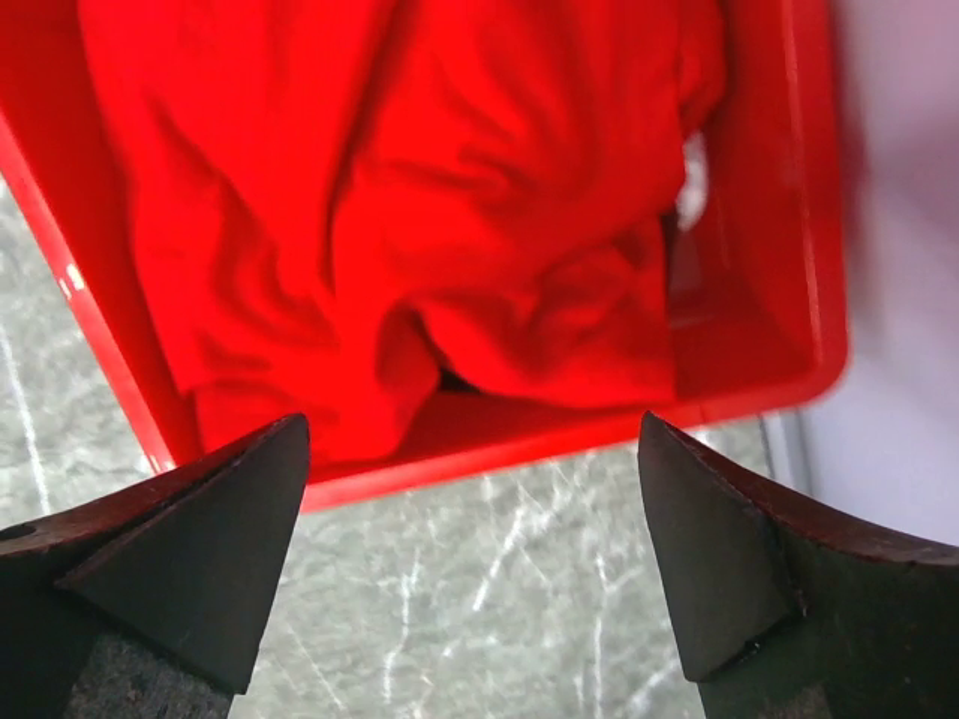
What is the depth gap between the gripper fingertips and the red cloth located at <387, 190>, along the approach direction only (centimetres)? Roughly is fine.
~10cm
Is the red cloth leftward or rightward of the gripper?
left
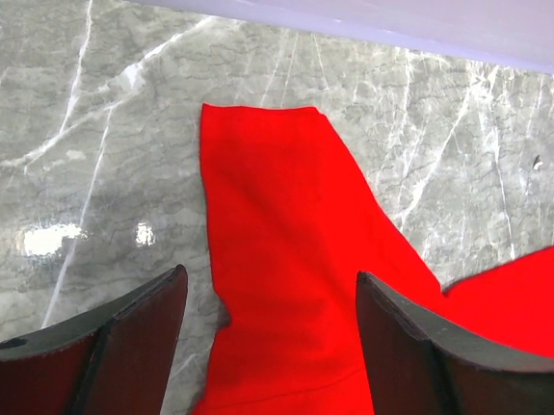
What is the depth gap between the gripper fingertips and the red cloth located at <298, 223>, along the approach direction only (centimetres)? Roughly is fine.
~9cm
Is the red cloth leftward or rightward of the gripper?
right
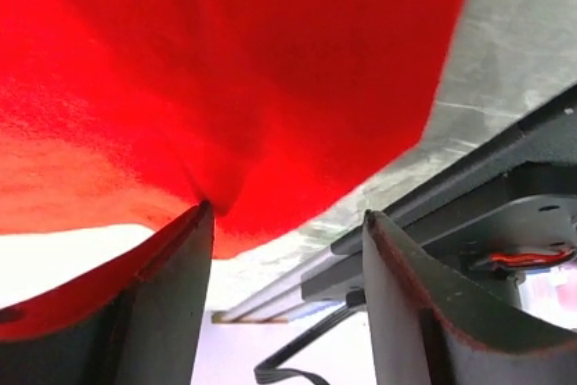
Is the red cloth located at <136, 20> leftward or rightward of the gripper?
left
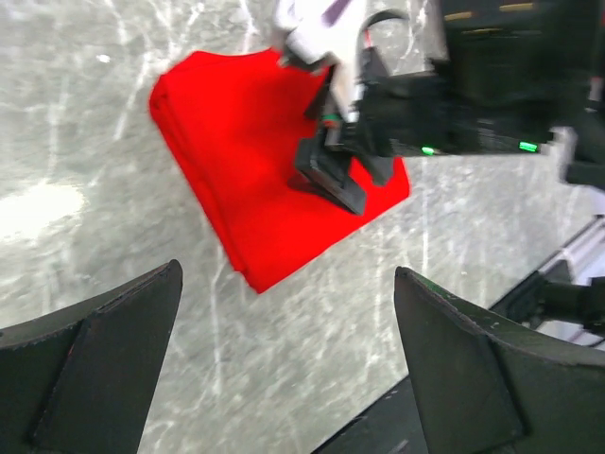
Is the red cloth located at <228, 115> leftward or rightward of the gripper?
left
